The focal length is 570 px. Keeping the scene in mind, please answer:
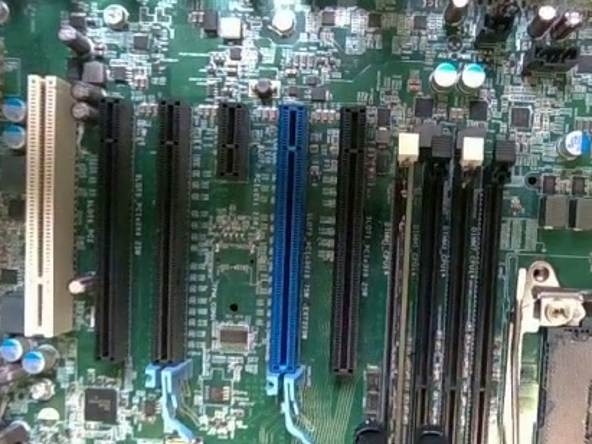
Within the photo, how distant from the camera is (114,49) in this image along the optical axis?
8.30 inches

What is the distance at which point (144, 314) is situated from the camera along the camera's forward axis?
0.678 feet

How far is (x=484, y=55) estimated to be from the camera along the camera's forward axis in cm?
19.7

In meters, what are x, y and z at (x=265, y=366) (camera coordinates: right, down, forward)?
(-0.011, 0.052, 0.202)

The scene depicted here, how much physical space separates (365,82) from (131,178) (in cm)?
8.8

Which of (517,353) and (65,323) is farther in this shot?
(65,323)

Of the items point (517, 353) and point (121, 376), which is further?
point (121, 376)

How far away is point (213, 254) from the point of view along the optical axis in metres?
0.205

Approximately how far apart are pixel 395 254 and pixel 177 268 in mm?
76

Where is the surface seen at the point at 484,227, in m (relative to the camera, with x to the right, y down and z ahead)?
(0.065, 0.002, 0.191)

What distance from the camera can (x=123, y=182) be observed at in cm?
20.5

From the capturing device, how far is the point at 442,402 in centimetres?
19.1

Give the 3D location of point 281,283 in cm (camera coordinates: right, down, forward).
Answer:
(-0.5, 2.1, 19.4)

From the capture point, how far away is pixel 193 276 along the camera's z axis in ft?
0.674

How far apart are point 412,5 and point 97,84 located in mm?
113

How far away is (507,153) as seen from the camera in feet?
0.578

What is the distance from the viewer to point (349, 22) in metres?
0.202

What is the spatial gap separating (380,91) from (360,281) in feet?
0.219

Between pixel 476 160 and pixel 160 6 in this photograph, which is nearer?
pixel 476 160

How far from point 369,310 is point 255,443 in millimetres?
64

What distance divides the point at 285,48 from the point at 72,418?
153mm
